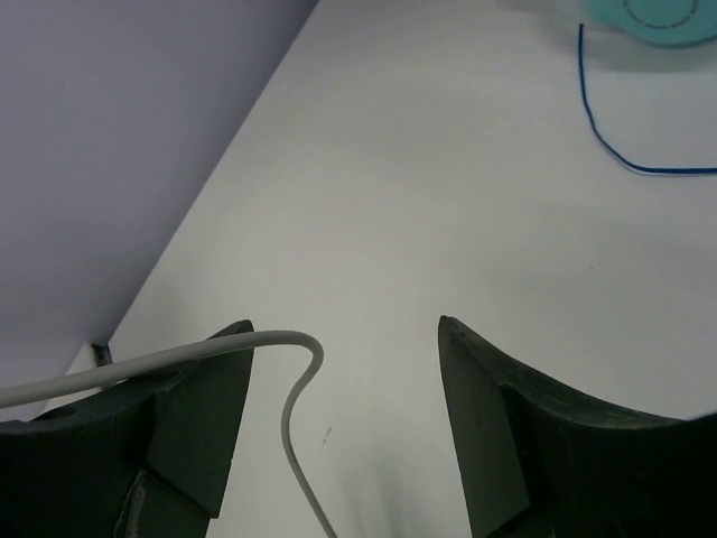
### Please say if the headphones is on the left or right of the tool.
right

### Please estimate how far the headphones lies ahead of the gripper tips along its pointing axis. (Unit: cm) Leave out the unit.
15.1

